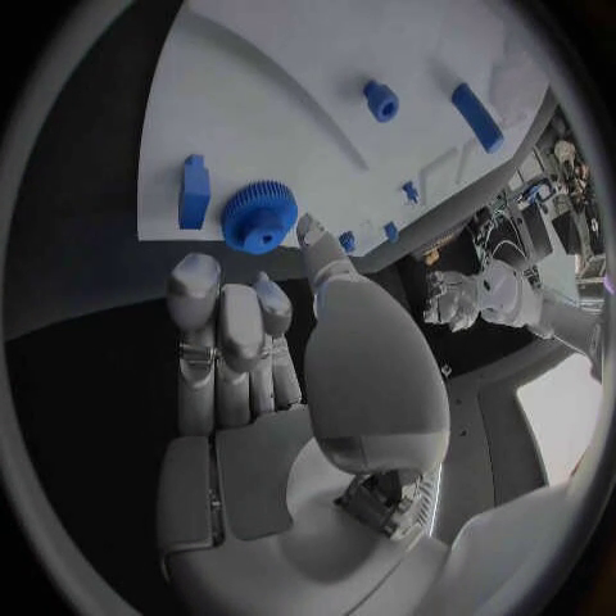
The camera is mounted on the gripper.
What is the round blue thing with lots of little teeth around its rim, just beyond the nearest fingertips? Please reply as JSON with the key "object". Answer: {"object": "gear"}
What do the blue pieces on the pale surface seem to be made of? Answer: They seem to be made of plastic.
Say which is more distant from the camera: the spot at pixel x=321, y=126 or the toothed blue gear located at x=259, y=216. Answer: toothed blue gear located at x=259, y=216
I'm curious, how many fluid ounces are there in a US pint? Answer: 16 US fluid ounces
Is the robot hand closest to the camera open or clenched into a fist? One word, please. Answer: Open
